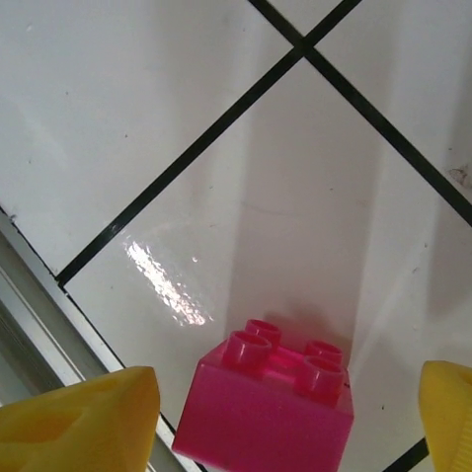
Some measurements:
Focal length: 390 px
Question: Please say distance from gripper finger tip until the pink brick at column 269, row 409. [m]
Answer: 0.02 m

